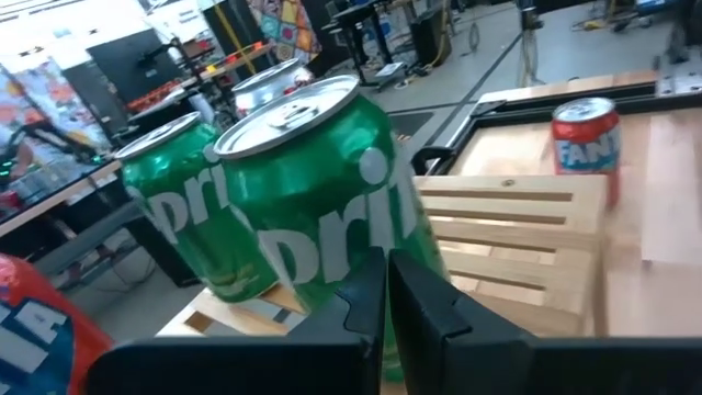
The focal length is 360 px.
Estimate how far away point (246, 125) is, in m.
0.124
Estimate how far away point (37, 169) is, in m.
2.157
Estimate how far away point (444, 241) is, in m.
0.228
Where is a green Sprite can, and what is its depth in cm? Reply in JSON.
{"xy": [323, 192], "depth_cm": 10.3}
